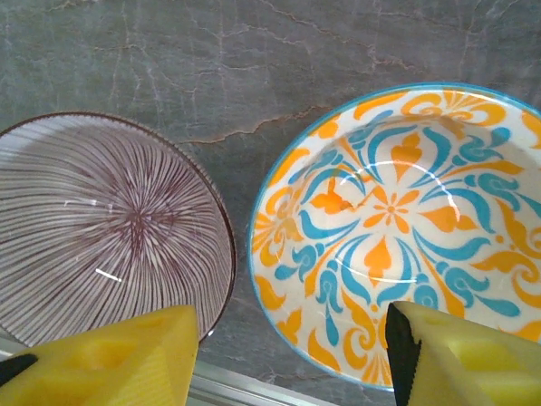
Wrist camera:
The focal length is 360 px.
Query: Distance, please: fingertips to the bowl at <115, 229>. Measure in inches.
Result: 5.1 inches
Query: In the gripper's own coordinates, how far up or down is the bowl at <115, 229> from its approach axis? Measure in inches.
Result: down by 1.1 inches
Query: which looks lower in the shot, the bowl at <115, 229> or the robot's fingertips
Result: the robot's fingertips
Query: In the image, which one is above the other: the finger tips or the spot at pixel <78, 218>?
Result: the spot at pixel <78, 218>
